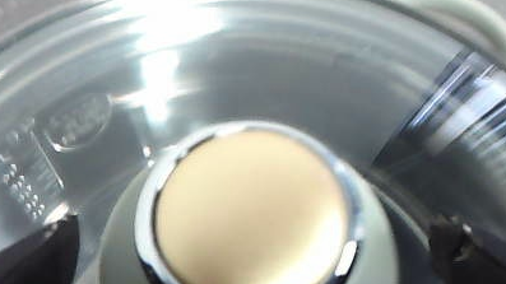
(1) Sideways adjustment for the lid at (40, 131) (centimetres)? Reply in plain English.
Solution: My estimate is 7.5 centimeters left.
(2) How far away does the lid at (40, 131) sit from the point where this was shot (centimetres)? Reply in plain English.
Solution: Maybe 20.0 centimeters.
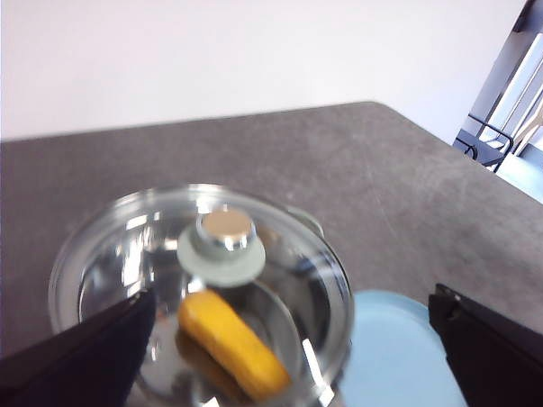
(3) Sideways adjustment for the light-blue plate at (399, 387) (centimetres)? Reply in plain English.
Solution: My estimate is 11.5 centimeters right.
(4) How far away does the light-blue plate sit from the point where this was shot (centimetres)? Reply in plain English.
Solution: Maybe 45.3 centimeters.
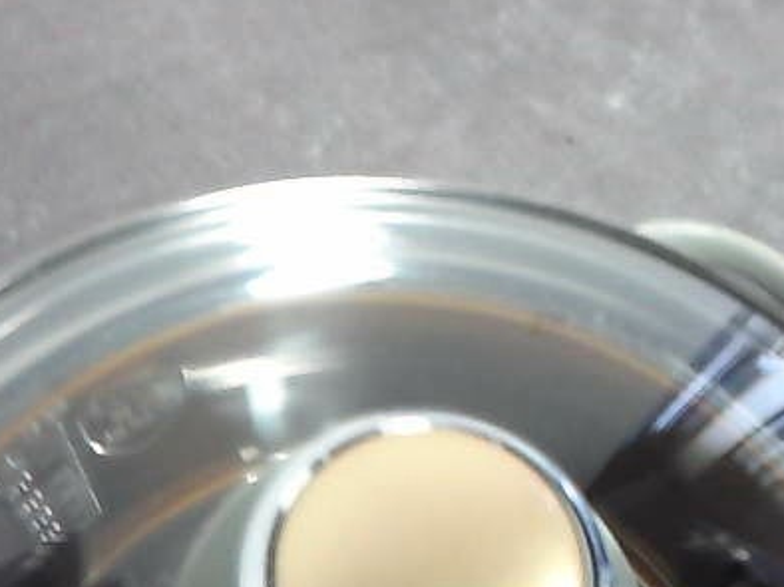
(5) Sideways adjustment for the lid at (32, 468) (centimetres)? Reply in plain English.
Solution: My estimate is 7.4 centimeters left.
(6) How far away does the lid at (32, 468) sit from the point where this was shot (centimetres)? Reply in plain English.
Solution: Maybe 19.1 centimeters.
